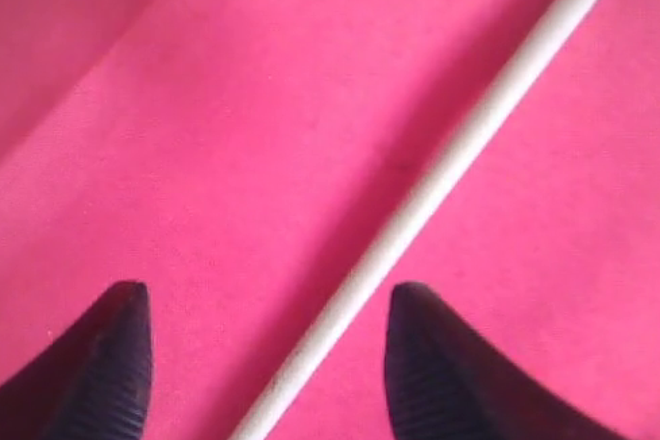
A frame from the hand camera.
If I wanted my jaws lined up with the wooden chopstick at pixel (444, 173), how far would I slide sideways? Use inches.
Right by 1.6 in.
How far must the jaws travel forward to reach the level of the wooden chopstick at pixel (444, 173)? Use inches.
1.7 in.
